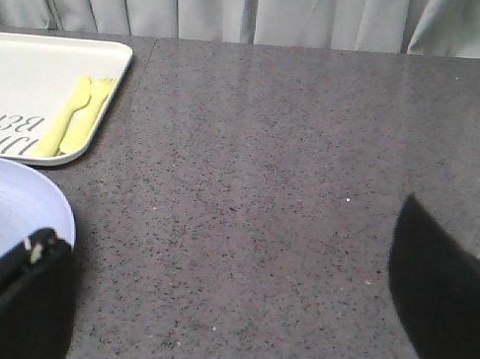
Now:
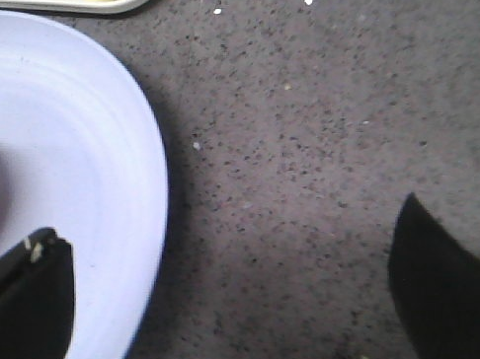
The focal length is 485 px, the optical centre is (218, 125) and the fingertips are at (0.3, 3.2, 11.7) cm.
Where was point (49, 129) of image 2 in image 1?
out of view
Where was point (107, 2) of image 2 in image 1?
[46, 157]
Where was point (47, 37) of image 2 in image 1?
[7, 171]
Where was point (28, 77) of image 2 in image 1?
out of view
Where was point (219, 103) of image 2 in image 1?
[111, 216]
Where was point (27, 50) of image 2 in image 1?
out of view
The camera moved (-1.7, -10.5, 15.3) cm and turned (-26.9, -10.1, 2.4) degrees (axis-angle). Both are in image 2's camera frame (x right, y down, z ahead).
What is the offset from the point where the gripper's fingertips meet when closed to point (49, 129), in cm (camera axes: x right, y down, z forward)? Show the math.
Same point in image 1: out of view, so can't triangulate
Depth ≈ 25.1 cm
Right of the camera = (x - centre x) · depth / focal length = (49 - 218) · 25.1 / 485 = -8.7 cm
Down from the camera = (y - centre y) · depth / focal length = (129 - 125) · 25.1 / 485 = 0.2 cm
Offset = (right, down, depth) - fingertips = (-8.7, 0.2, 25.1) - (0.3, 3.2, 11.7) = (-9.0, -3.0, 13.4) cm
Is that point where the fingertips would close? no
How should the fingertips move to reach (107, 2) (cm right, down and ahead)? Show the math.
Same point in image 1: (46, 157)
Lens distortion: small
Corrected for the turn = (46, 157) rotated by (26.9, 10.1, -2.4) degrees = (126, -73)
Parallax in y = -73 - 2 = -75 px
Pixels from centre = -73 - 125 = -198 px
Depth = (focal length · move down - pixels from centre · move ahead) / parallax = (485 · (-10.5) - (-198) · 15.3) / (-75) = (-5092.5 - (-3029.4)) / (-75) = -2063.1 / (-75) = 27.5 cm
Right of the camera = (x - centre x) · depth / focal length = (107 - 218) · 27.5 / 485 = -6.3 cm
Down from the camera = (y - centre y) · depth / focal length = (2 - 125) · 27.5 / 485 = -7.0 cm
Offset = (right, down, depth) - fingertips = (-6.3, -7.0, 27.5) - (0.3, 3.2, 11.7) = (-6.6, -10.2, 15.8) cm
Is that point where the fingertips would close? no
